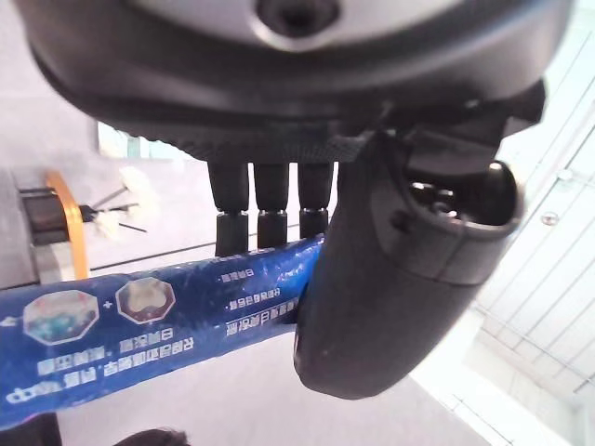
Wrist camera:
<question>Please identify which of the surface at 197,70 and the surface at 238,319 is nearest the camera.</question>
<answer>The surface at 197,70</answer>
<question>Report the depth value at the surface at 305,295.</question>
<answer>10.0 centimetres</answer>
<question>Who's closer to the camera, the surface at 305,161 or the surface at 194,331?</question>
<answer>The surface at 305,161</answer>
<question>From where this photo was taken, how far away is the surface at 201,305?</question>
<answer>8.8 centimetres</answer>
<question>For the log: distance between the surface at 194,331 and the surface at 72,308?</question>
<answer>3.2 centimetres</answer>
<question>Compute the norm of the vector from the surface at 238,319 to the surface at 201,305.</question>
<answer>1.3 centimetres</answer>
<question>Camera distance of the surface at 72,308?</question>
<answer>7.3 centimetres</answer>
<question>Estimate the true distance between the surface at 197,70 and the surface at 305,295.</question>
<answer>7.5 centimetres</answer>
